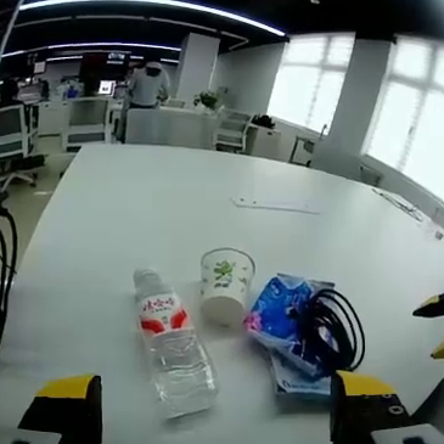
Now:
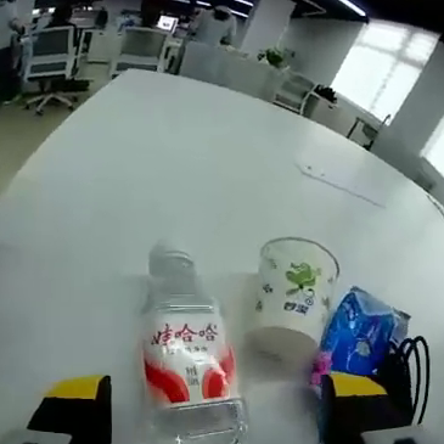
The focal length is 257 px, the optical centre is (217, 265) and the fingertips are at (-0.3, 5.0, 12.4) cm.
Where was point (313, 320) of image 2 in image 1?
[233, 290]
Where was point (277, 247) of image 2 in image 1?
[210, 256]
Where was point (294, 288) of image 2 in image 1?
[219, 276]
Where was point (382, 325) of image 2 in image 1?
[301, 292]
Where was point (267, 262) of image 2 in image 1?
[203, 266]
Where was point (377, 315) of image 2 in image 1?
[297, 287]
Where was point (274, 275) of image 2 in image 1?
[207, 272]
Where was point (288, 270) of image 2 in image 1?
[215, 267]
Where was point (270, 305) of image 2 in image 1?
[207, 289]
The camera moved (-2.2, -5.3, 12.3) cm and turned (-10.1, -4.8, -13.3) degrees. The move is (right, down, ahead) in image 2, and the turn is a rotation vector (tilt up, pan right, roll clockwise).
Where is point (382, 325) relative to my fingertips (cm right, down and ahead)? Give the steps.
Same point in image 1: (301, 292)
Lens distortion: too large to triangulate
Depth by eye ~ 20.7 cm
Right of the camera ~ 16.0 cm
Down from the camera ~ 5.8 cm
From the fingertips = (right, down, depth) - fingertips = (16.0, 5.8, 20.7) - (-0.3, 5.0, 12.4) = (16.3, 0.8, 8.3) cm
Is that point where the fingertips would close? no
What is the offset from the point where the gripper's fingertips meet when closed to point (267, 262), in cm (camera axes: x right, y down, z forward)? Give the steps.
Same point in image 1: (203, 266)
Lens distortion: small
Without the rotation = (203, 266) rotated by (10.1, 4.8, 13.3) degrees = (230, 220)
Shift in y = 220 - 262 = -42 px
Pixels from centre = 220 - 265 = -45 px
Depth = (focal length * move down - pixels from centre * move ahead) / shift = (257 * (-5.3) - (-45) * 12.3) / (-42) = (-1362.1 - (-553.5)) / (-42) = -808.6 / (-42) = 19.3 cm
Right of the camera = (x - centre x) * depth / focal length = (267 - 217) * 19.3 / 257 = 3.8 cm
Down from the camera = (y - centre y) * depth / focal length = (262 - 265) * 19.3 / 257 = -0.2 cm
From the fingertips = (right, down, depth) - fingertips = (3.8, -0.2, 19.3) - (-0.3, 5.0, 12.4) = (4.1, -5.2, 6.9) cm
Is that point where the fingertips would close? no
